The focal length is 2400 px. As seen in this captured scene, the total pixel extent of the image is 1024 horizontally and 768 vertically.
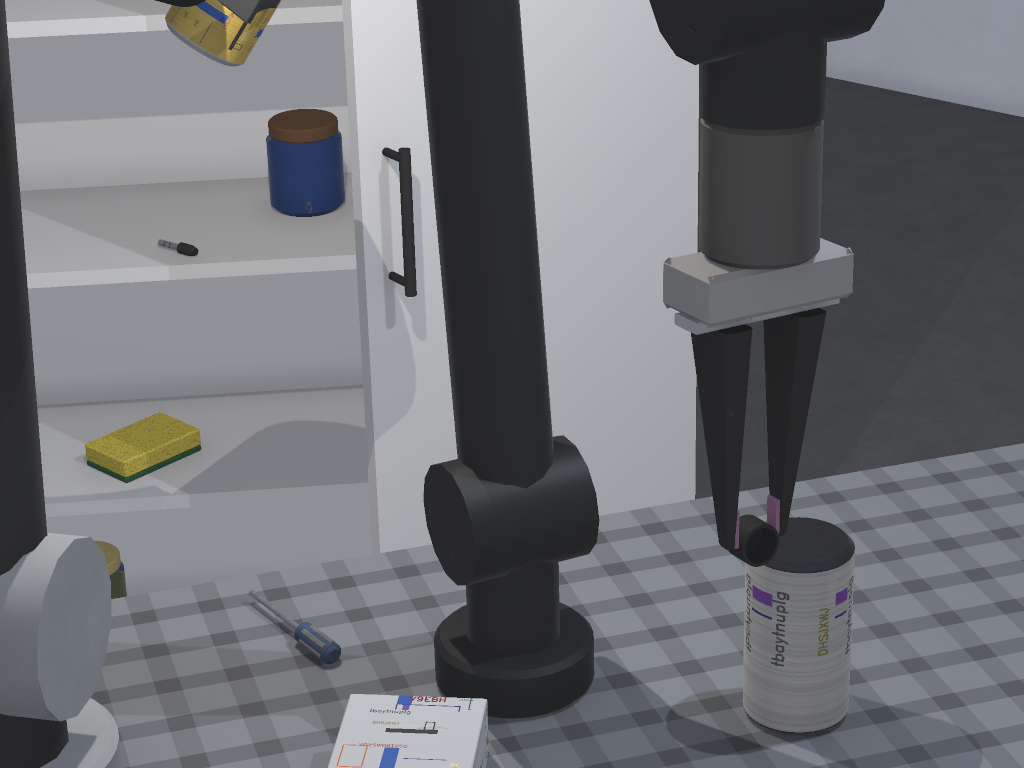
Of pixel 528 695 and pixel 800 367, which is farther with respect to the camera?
pixel 528 695

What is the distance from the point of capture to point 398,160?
2.149m

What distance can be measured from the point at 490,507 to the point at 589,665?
0.463ft

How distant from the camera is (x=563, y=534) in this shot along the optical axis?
4.844 ft

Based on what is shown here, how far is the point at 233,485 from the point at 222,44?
89.6 cm

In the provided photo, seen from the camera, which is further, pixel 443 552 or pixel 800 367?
pixel 443 552

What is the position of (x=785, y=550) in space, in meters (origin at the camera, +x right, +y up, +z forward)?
(0.165, -0.100, 1.446)

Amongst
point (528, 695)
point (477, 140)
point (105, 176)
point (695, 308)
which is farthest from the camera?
point (105, 176)

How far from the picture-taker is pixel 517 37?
1.394 metres

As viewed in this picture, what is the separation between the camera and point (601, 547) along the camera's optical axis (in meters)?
1.708

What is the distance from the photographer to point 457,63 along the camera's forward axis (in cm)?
138.2

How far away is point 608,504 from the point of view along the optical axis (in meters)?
2.497

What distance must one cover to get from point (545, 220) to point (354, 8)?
0.325 meters

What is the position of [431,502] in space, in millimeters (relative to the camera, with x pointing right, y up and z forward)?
(-50, -74, 1503)

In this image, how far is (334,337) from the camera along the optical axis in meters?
2.742

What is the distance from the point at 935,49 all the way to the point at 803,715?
320.2 cm

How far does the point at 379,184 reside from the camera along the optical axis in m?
2.177
